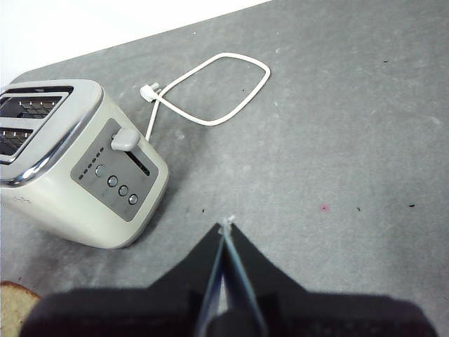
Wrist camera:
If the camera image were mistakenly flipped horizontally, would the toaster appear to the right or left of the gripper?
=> right
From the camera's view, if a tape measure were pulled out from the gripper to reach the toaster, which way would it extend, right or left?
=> left
